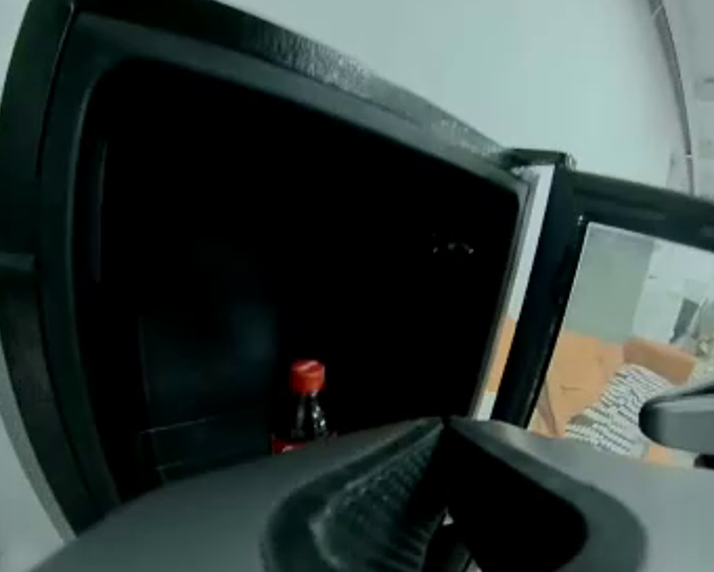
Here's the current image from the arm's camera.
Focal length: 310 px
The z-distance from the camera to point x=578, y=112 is 0.828 metres.
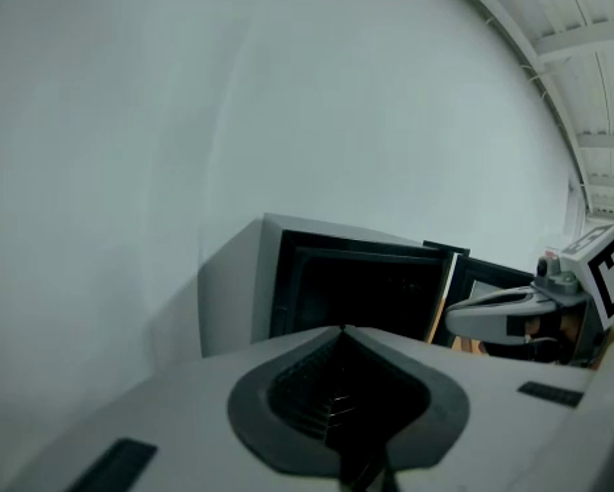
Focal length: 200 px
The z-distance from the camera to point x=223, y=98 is 0.450 metres.
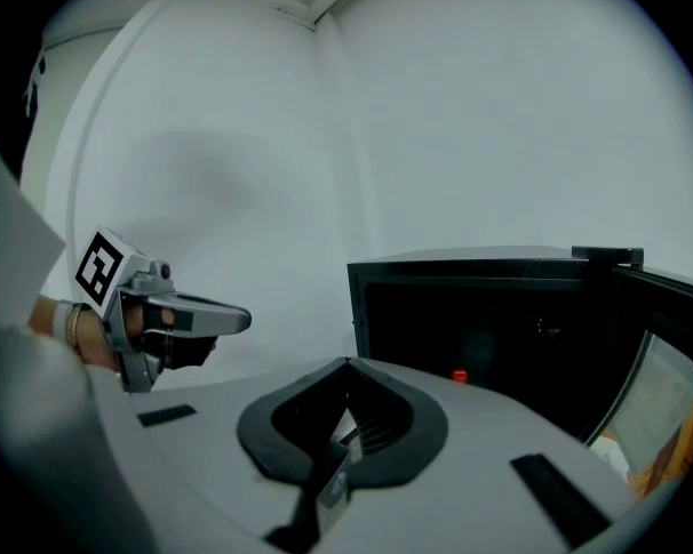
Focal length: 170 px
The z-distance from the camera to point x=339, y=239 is 0.715 metres.
